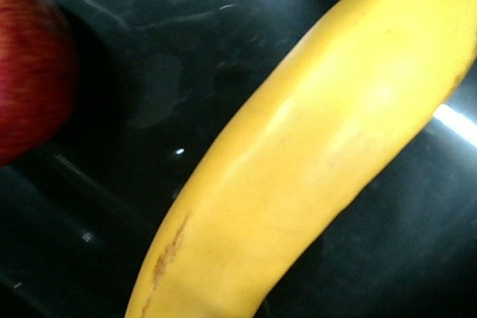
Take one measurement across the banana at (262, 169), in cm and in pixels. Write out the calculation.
Actual size ≈ 3.8 cm
Opposite edges: (216, 139), (333, 217)
Apparent size = sqrt((333 - 216)^2 + (217 - 139)^2) = 141 px
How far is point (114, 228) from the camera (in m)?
0.19
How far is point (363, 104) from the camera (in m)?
0.10
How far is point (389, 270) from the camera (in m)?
0.17
